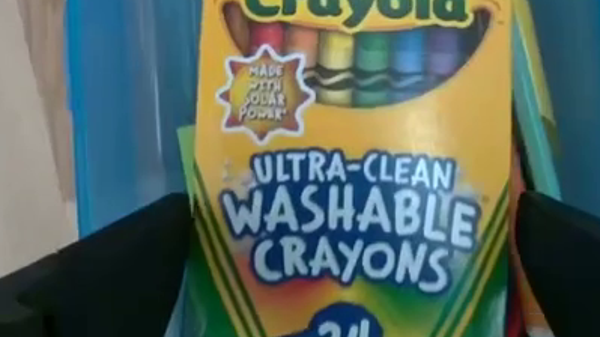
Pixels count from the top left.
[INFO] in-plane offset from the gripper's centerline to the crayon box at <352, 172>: Left 0.1 cm, then up 1.0 cm.
